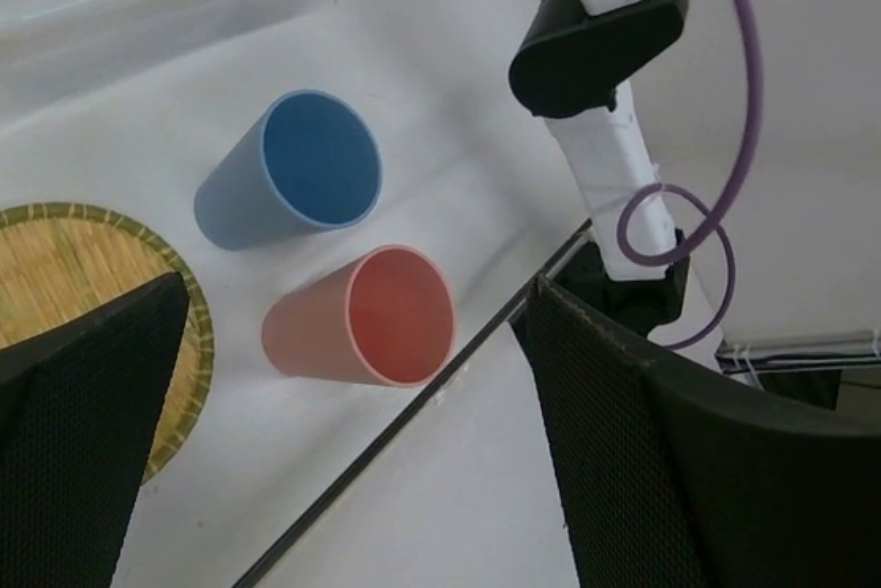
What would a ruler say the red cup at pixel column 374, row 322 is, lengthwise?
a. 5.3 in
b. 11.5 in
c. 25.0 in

a

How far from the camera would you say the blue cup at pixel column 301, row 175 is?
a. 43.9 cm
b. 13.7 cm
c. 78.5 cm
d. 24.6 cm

a

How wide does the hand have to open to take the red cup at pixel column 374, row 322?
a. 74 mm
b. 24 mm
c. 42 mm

a

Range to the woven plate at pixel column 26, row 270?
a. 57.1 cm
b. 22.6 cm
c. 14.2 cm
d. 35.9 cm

d

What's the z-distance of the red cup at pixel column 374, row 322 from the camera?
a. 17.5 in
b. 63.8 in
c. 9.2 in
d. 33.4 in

a

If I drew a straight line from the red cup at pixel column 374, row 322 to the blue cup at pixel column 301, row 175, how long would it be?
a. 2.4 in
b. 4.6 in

b

